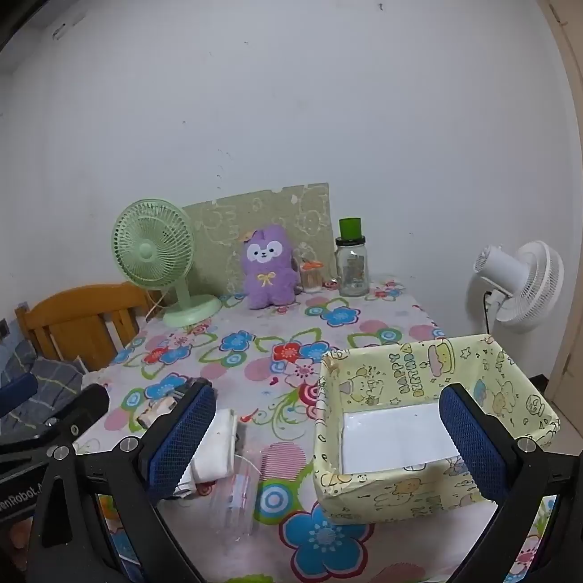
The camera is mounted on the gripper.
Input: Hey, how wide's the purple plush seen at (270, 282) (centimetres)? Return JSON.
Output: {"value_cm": 12.3}
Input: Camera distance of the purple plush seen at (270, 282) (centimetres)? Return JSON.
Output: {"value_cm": 64.7}
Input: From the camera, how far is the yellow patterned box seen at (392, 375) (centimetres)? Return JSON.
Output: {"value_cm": 28.9}
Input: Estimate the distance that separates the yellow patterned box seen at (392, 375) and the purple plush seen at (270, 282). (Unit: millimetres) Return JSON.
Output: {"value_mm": 433}
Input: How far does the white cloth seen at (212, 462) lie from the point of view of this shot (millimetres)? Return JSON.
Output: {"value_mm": 229}
